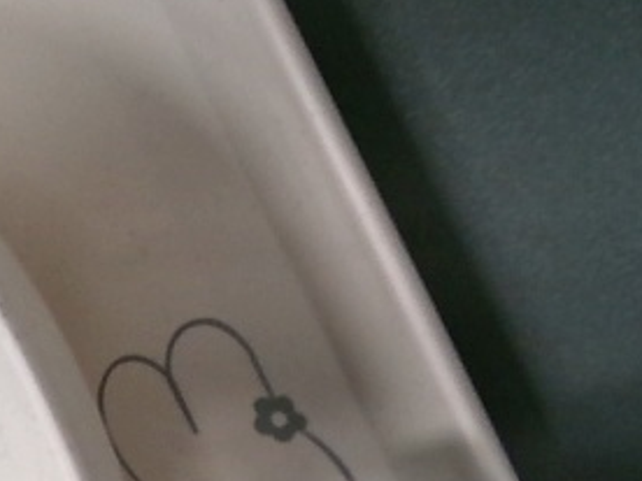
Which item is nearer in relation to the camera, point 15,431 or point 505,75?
point 505,75

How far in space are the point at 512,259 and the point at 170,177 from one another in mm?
63

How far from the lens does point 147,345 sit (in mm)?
177

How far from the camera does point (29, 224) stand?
0.182 m

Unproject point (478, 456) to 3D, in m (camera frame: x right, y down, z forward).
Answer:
(0.026, 0.037, 0.156)

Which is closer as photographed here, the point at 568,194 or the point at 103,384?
the point at 568,194

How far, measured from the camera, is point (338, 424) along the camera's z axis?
0.165 metres

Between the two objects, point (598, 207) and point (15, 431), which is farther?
point (15, 431)

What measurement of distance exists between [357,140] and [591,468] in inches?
2.66

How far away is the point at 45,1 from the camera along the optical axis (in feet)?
0.564

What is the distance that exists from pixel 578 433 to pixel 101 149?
100mm

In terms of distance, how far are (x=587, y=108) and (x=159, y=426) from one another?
98 millimetres

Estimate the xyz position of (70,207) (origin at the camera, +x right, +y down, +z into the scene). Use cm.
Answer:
(-5.0, -0.7, 17.8)

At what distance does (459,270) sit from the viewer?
0.157 m

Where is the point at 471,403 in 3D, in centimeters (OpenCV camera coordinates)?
(2.5, 2.8, 15.4)

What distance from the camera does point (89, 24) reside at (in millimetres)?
169

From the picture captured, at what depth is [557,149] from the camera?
149 mm

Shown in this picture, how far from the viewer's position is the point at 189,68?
0.538 feet

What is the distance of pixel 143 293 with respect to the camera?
6.90 inches

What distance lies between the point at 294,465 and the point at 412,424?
0.083 ft

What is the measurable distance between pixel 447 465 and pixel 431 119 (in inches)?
2.34
